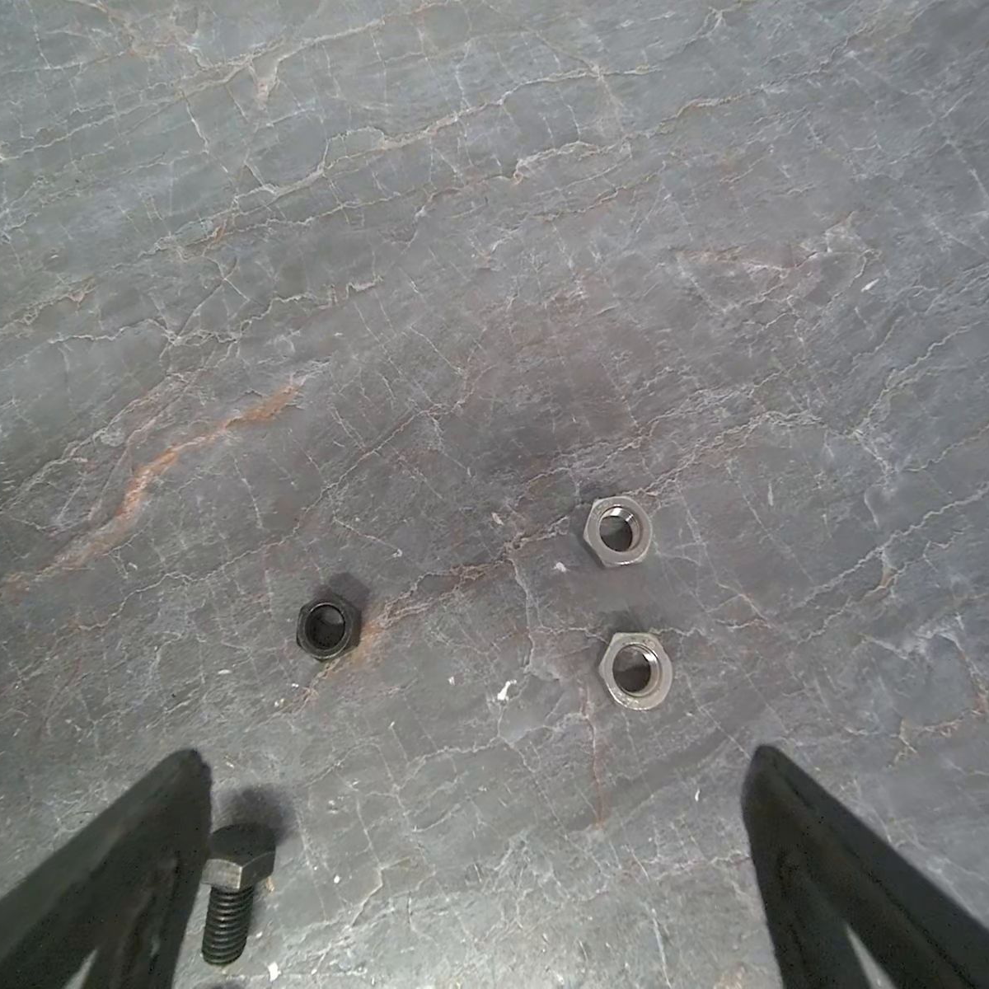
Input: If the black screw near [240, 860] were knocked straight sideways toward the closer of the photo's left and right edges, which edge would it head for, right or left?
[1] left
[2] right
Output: [1] left
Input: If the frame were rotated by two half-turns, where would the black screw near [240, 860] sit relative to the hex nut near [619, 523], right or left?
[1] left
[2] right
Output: [1] left
